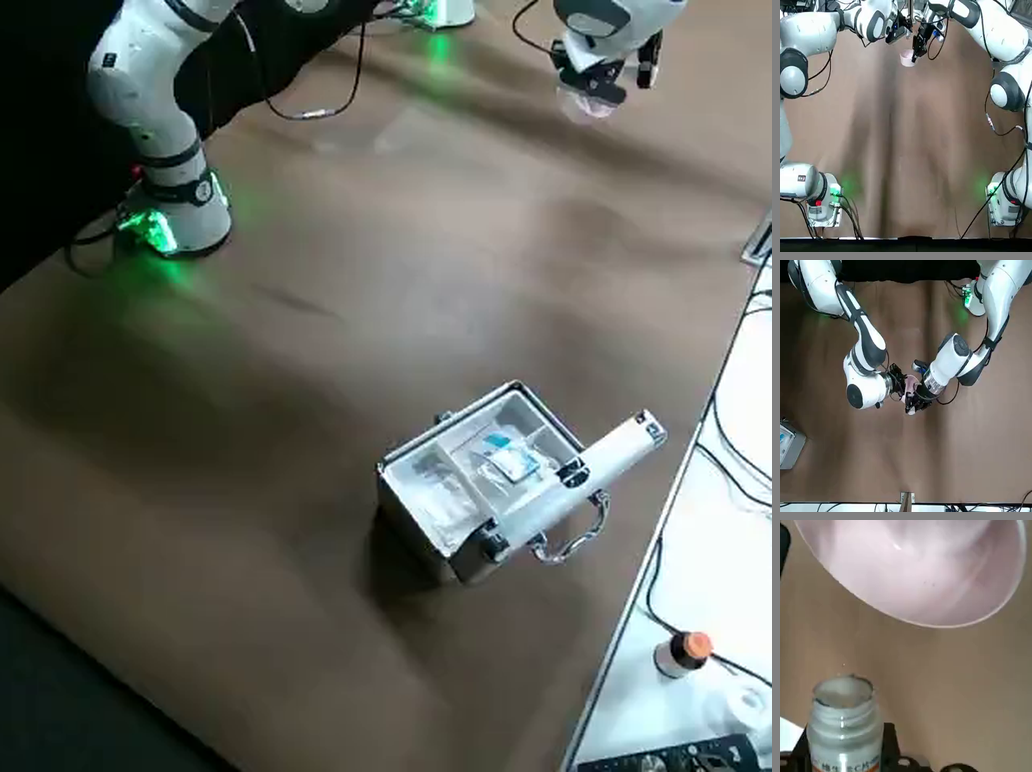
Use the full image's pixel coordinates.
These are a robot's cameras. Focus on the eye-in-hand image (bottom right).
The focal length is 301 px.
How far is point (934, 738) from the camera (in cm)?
44.3
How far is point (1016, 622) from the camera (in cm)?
31.9
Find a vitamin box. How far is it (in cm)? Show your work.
Position in the image: (845, 740)
Endpoints: (807, 745), (881, 749)
Span in the image = √((881 - 807)² + (749 - 745)²) = 74 px
True span ≈ 3.1 cm
Distance from the camera = focal length × true span / span in the image = 301 × 3.1 / 74 = 12.6 cm
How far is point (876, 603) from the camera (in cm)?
17.9
